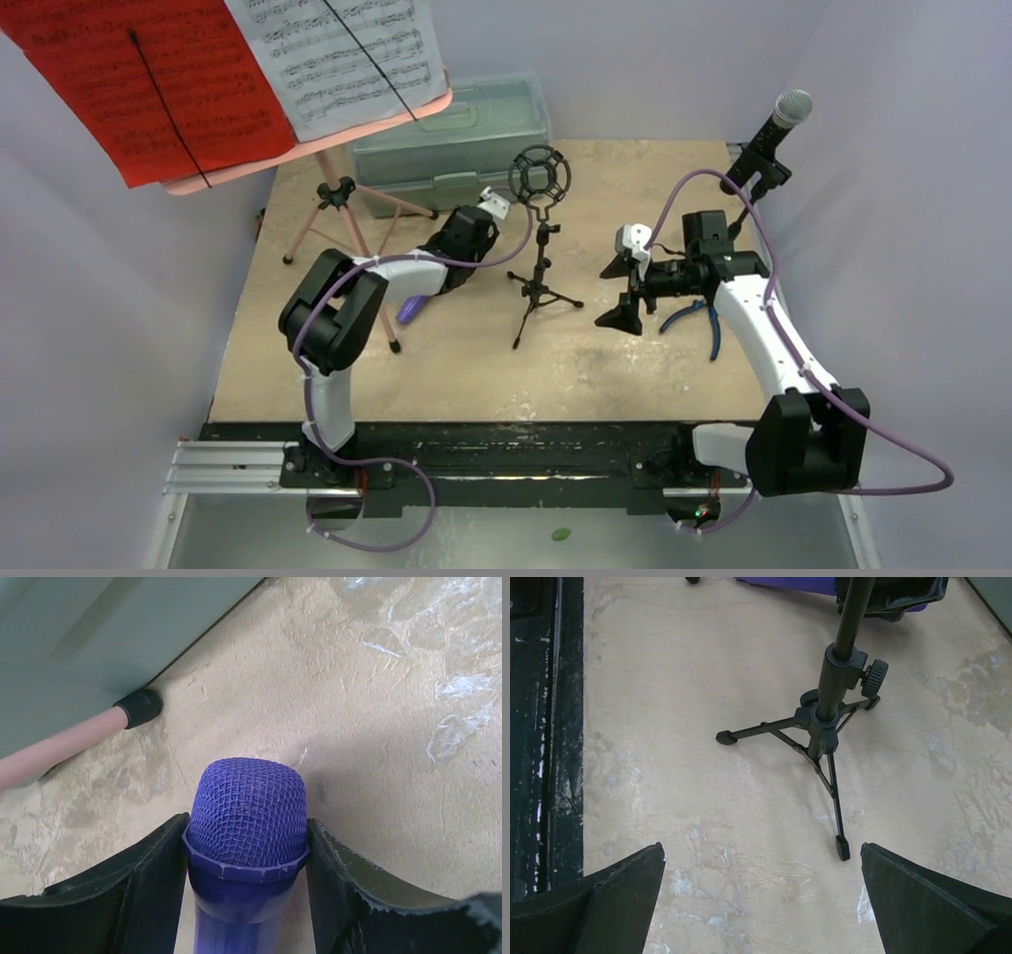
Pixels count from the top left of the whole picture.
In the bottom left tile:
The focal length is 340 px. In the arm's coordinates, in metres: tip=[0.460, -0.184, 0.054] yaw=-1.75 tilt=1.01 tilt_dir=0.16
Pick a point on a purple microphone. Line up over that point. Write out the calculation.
Purple microphone: at (246, 809)
Spot straight below the gripper: (248, 823)
Error right in the image ≈ 0.014 m
Error up in the image ≈ 0.008 m
Image right, in the arm's axes = (cos(yaw), sin(yaw)) = (cos(-1.75), sin(-1.75)) = (-0.178, -0.984)
Image up, in the arm's axes = (-sin(yaw), cos(yaw)) = (0.984, -0.178)
Move = error right × image right + error up × image up = 0.014 × (-0.178, -0.984) + 0.008 × (0.984, -0.178) = (0.005, -0.015) m
Goal = tip + move = (0.460, -0.184) + (0.005, -0.015) = (0.465, -0.199) m
Distance to move = √(0.005² + (-0.015)²) = 0.016 m
Lined up before moving (within 0.02 m)? 0.016 < 0.02, so yes
